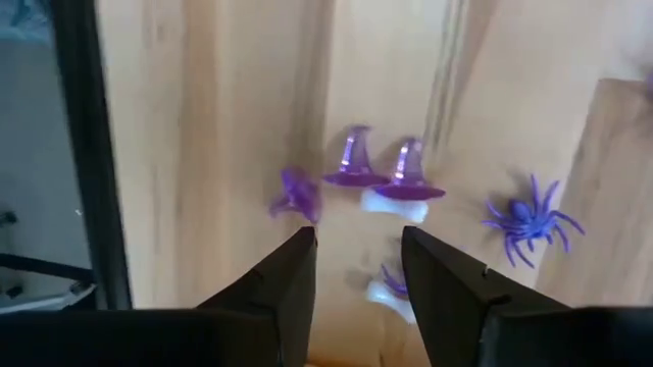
To be in line with the spider at [531, 219], the fingertips should slide six centimetres right.
Measured along the approach axis, the fingertips are short of the spider at [531, 219] by one centimetre.
